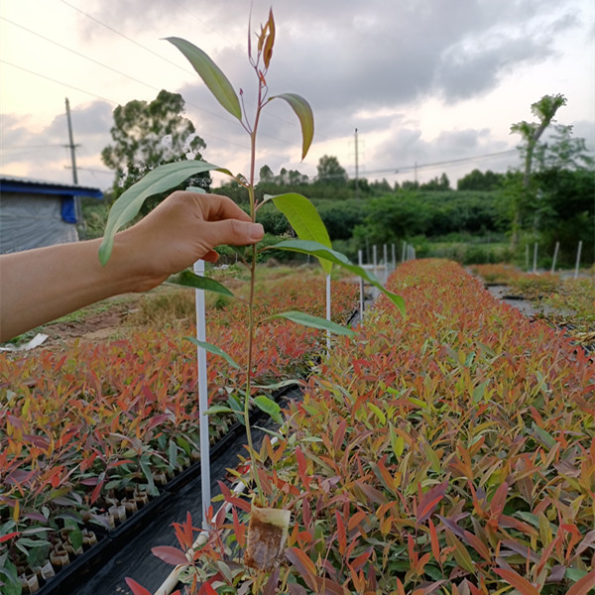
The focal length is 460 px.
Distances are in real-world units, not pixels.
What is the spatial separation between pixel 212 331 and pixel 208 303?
81.5 inches

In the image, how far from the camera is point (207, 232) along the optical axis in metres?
0.74

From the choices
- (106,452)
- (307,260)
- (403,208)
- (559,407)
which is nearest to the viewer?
(559,407)

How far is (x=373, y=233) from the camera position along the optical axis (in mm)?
22469

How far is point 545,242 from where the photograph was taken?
18.9m

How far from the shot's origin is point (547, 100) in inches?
401

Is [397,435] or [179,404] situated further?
[179,404]

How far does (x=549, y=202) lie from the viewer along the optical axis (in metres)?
18.5

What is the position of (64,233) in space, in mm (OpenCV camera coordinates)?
(-5454, -1500, 10867)

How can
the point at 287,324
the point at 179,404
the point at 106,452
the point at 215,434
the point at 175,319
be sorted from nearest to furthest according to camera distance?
the point at 106,452 → the point at 179,404 → the point at 215,434 → the point at 287,324 → the point at 175,319

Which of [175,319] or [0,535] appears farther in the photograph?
[175,319]

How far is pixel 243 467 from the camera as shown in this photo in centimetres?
124

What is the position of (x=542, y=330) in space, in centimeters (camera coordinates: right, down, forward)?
(115, 16, 216)

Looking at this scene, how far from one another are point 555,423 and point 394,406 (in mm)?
411

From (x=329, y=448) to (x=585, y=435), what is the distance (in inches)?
26.1

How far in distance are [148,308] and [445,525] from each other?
4.93m

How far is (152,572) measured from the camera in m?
1.54

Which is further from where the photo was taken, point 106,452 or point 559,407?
point 106,452

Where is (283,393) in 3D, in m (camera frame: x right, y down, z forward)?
(-0.09, 0.61, 2.97)

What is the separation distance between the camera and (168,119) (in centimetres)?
120

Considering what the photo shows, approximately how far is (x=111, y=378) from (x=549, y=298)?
571 centimetres

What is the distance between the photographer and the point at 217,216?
2.70 ft

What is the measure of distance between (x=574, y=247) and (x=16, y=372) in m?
21.0
